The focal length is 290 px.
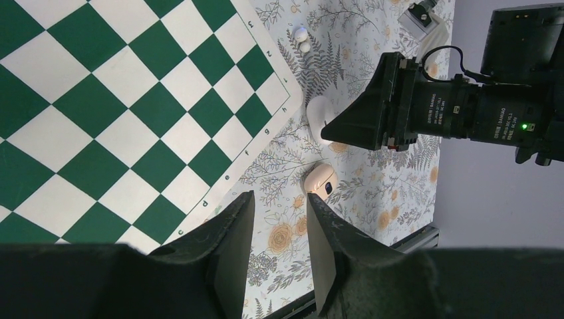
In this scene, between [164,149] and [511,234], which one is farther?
[511,234]

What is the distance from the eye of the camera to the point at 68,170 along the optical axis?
0.224m

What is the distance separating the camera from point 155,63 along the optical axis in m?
0.253

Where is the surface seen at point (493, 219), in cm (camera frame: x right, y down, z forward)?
(48.0, 13.0, 64.4)

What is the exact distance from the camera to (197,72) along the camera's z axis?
0.278 meters

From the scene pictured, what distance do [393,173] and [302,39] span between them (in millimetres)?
327

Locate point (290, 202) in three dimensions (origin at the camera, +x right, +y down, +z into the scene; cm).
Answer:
(1.0, 5.4, 38.7)

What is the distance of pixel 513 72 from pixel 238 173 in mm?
274

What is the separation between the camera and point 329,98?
0.405 m

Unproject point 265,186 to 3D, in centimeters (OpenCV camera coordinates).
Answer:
(-2.2, 3.0, 35.6)

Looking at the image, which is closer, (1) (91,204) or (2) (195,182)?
(1) (91,204)

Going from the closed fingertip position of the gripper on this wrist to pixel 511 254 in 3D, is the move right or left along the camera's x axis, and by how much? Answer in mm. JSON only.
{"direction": "right", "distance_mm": 29}

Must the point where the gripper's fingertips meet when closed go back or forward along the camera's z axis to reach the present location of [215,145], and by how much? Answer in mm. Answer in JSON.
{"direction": "forward", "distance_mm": 153}

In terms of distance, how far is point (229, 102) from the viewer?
0.306 meters

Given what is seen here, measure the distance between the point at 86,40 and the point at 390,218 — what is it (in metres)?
0.549

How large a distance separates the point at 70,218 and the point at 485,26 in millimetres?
787

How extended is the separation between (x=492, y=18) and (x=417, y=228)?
0.519 meters

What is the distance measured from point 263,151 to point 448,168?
0.561 metres

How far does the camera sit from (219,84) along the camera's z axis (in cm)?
29.5

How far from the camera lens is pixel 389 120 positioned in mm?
310

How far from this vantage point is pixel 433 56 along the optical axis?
0.577m

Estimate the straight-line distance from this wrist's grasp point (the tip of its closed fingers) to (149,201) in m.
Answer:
0.172

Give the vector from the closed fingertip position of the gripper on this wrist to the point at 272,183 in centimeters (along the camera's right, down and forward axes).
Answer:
(-1.2, 0.7, 21.3)

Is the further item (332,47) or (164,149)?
(332,47)

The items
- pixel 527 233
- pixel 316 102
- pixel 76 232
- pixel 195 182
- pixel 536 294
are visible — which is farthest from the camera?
pixel 527 233

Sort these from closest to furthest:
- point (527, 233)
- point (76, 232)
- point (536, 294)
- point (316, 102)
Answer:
1. point (536, 294)
2. point (76, 232)
3. point (316, 102)
4. point (527, 233)

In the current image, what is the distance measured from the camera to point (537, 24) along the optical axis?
0.713 ft
